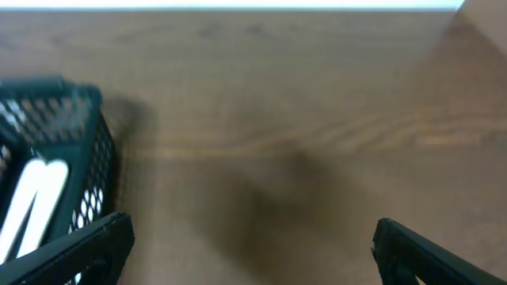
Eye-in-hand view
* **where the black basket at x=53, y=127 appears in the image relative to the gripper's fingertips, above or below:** above
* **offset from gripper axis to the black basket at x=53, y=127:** left by 8.7in, down by 1.3in
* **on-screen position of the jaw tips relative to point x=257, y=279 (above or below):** above
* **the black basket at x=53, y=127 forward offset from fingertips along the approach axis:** 7.4in
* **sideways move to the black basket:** left by 8.7in
